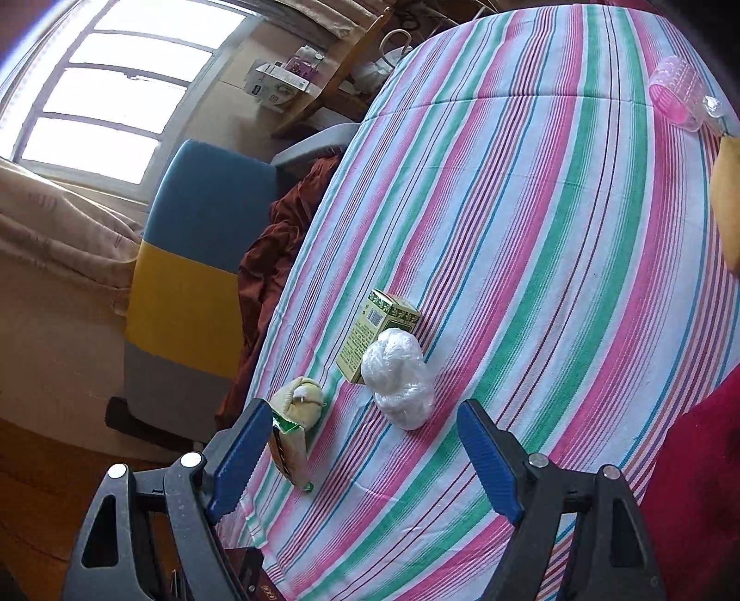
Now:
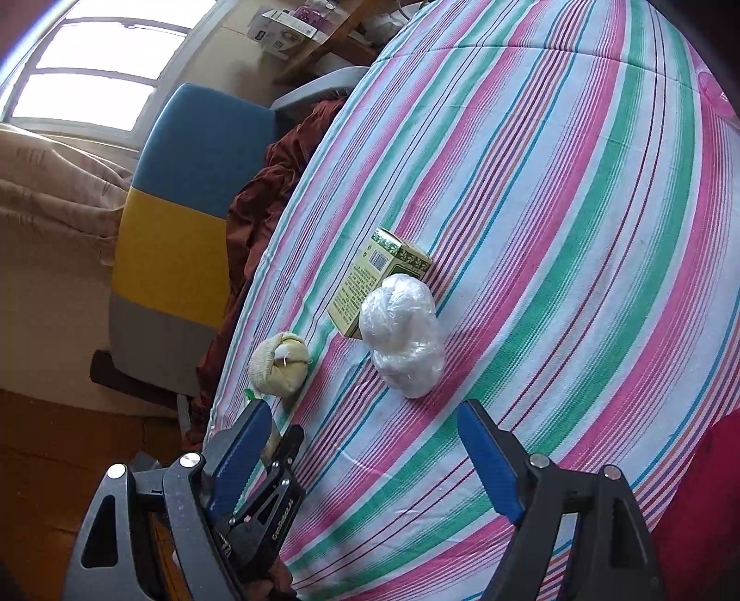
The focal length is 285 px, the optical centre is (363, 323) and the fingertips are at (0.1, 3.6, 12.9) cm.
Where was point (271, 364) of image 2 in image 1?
[289, 401]
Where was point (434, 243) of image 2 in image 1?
[422, 298]
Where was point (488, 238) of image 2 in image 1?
[465, 290]
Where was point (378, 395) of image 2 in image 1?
[383, 431]
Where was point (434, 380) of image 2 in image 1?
[426, 414]
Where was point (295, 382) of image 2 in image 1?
[308, 422]
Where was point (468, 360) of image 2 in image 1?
[454, 395]
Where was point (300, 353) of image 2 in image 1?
[315, 395]
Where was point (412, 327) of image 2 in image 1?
[404, 371]
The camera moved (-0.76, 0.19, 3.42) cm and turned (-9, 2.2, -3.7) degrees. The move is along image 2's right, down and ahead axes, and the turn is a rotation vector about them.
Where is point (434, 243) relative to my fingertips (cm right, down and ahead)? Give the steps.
Match in image 1: (422, 298)
Lens distortion: too large to triangulate
Estimated depth ≈ 17.6 cm
Right of the camera ≈ 4.6 cm
Down from the camera ≈ -5.2 cm
Offset = (right, down, depth) - fingertips = (4.6, -5.2, 17.6) - (0.1, 3.6, 12.9) = (4.5, -8.8, 4.7) cm
Would closing now pinch that exact spot? no
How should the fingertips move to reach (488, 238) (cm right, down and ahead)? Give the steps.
Match in image 1: (465, 290)
Lens distortion: too large to triangulate
Estimated depth ≈ 14.7 cm
Right of the camera ≈ 7.1 cm
Down from the camera ≈ -4.8 cm
Offset = (right, down, depth) - fingertips = (7.1, -4.8, 14.7) - (0.1, 3.6, 12.9) = (7.0, -8.4, 1.8) cm
Would closing now pinch that exact spot? no
